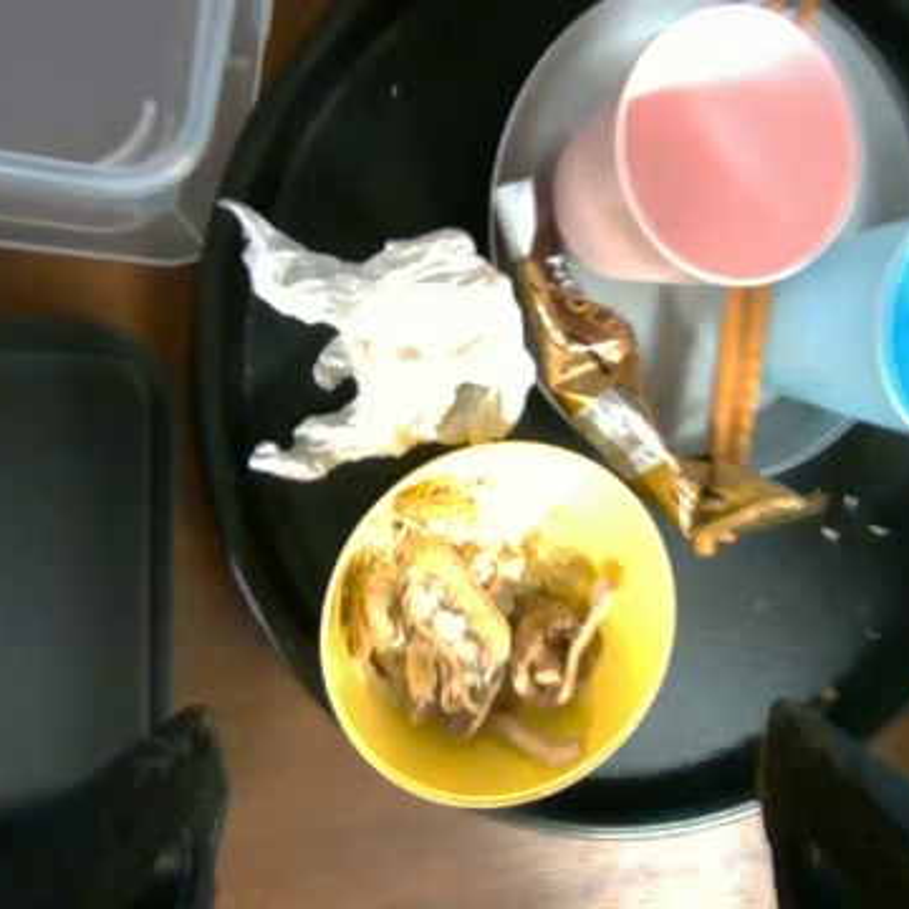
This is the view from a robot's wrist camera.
Query: Should the gripper move down or up in the image if it needs to close in on the yellow bowl at column 465, row 773?
Result: down
Query: Which way in the image, up or down, should the robot move the yellow bowl at column 465, row 773 to put it at the pink cup at column 746, row 213?
Result: up
Query: Reply with right or left: which side of the pink cup at column 746, row 213 is the yellow bowl at column 465, row 773 on in the image?
Result: left
